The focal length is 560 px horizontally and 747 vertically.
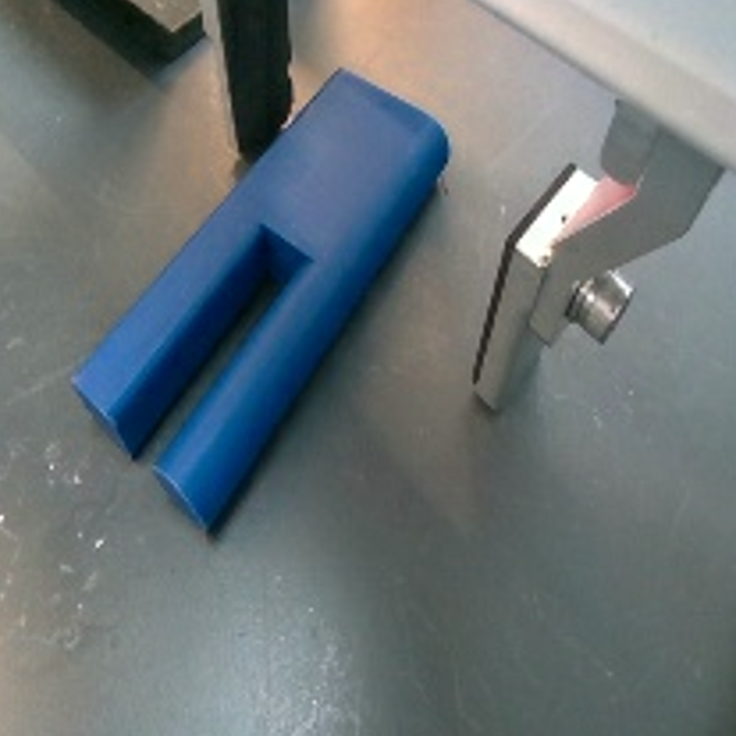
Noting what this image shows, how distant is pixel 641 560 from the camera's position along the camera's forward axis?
0.383ft

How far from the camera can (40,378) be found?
13.4 centimetres

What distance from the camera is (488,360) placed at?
13.0cm

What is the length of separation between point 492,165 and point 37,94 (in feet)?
0.50

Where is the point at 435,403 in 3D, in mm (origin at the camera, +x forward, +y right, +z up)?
(131, 16, -6)

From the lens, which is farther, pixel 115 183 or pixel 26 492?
pixel 115 183

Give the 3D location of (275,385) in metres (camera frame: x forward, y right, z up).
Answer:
(0.119, -0.020, -0.003)

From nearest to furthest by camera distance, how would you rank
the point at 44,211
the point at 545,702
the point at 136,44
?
the point at 545,702 → the point at 44,211 → the point at 136,44

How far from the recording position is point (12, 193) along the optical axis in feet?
0.53

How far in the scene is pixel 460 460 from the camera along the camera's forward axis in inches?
4.94

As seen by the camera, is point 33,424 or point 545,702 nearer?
point 545,702

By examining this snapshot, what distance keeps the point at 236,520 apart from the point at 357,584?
0.092 ft

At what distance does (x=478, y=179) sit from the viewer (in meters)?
0.16

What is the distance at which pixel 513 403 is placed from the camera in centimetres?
13.2

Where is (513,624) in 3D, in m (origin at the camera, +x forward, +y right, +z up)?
(0.111, 0.028, -0.038)

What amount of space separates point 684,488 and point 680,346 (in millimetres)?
29

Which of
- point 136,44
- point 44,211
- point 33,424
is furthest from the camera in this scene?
point 136,44

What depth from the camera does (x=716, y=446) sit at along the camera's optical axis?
127mm

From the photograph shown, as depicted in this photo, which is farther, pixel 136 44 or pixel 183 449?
pixel 136 44

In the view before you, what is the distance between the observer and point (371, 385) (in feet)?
0.44

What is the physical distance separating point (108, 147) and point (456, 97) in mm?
112

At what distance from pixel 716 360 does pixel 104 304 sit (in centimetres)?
15.4

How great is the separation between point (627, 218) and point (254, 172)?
0.09 m
